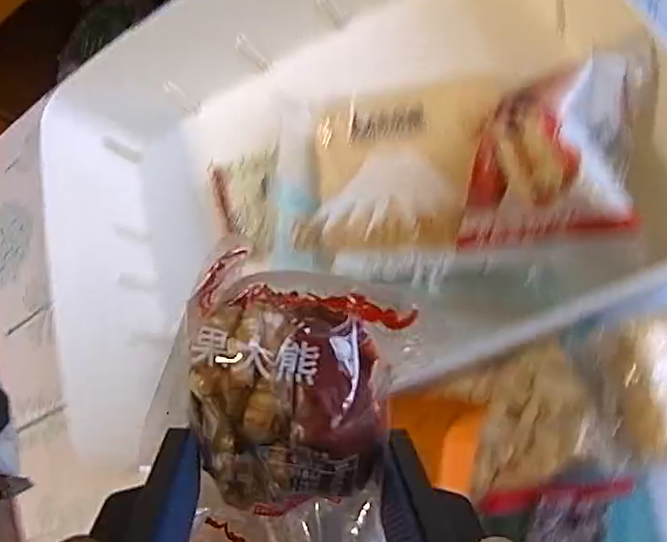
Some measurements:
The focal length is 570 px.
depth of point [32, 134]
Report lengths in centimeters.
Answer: 47.5
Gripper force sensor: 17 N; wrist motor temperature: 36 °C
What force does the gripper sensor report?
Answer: 17 N
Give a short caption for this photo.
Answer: Gripper with a snack packet by a white bin
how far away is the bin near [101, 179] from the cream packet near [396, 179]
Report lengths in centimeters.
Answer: 20.1
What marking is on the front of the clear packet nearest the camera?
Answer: It has large white Chinese characters printed across it.
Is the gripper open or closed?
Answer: It is partly open, with its fingers apart on either side of a packet.
